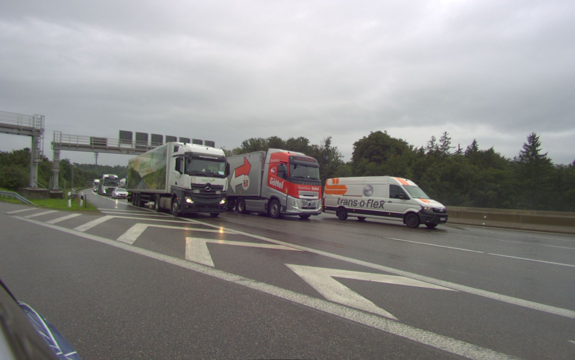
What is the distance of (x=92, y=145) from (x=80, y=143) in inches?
50.8

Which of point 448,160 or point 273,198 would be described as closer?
point 273,198

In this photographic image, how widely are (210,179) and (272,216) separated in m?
3.93

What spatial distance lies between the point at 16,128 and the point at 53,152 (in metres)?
7.38

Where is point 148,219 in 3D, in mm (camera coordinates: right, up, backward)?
(-5502, -1610, -12219)

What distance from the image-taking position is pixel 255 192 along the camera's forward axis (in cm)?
1820

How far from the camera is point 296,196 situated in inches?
634

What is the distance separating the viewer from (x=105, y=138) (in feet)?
123

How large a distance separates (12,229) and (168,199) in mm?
7516

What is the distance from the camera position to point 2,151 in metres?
45.1

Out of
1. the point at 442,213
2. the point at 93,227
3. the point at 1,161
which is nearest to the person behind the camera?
the point at 93,227

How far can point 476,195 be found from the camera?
78068 millimetres

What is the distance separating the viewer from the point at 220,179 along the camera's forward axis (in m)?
15.9

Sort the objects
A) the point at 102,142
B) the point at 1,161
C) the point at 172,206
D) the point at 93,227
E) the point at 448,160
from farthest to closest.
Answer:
the point at 448,160, the point at 1,161, the point at 102,142, the point at 172,206, the point at 93,227

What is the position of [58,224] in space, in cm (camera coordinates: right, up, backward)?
(-786, -154, -1047)

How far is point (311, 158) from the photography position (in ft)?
57.1

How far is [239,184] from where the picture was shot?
20.0 m

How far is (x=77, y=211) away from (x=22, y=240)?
9256 millimetres

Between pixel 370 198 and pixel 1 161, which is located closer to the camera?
pixel 370 198

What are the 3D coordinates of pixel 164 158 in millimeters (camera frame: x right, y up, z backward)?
(-6827, 1169, -17256)

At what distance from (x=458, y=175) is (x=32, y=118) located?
78.2 metres

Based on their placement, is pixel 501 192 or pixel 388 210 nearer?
pixel 388 210

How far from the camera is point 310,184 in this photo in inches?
658
